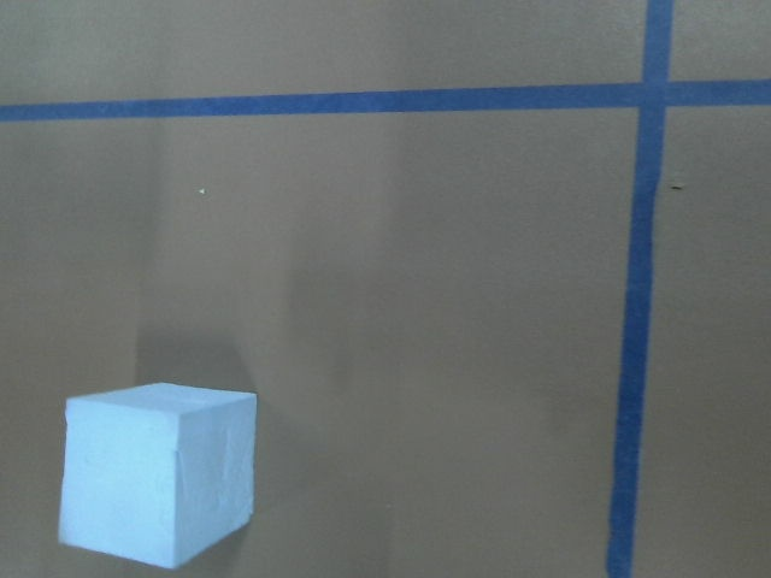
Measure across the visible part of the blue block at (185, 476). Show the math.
Actual span ≈ 8.3 cm
Edge pixels: (64, 469), (254, 481)
Span in the image = sqrt((254 - 64)^2 + (481 - 469)^2) = 190 px
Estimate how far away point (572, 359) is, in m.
0.233
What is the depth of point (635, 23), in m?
0.231
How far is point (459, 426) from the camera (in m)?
0.246
